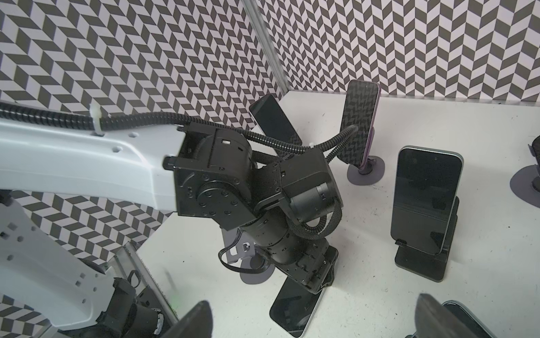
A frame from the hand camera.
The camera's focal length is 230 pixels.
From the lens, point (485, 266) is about 27.3 cm away.
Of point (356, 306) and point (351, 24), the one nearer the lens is point (356, 306).
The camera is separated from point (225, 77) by 79.0 cm.
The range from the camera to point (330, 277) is 35.9 cm.
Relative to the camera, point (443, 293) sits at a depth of 27.9 cm.
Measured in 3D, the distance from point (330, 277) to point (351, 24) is 56.4 cm.
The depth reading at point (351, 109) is 41.8 cm.
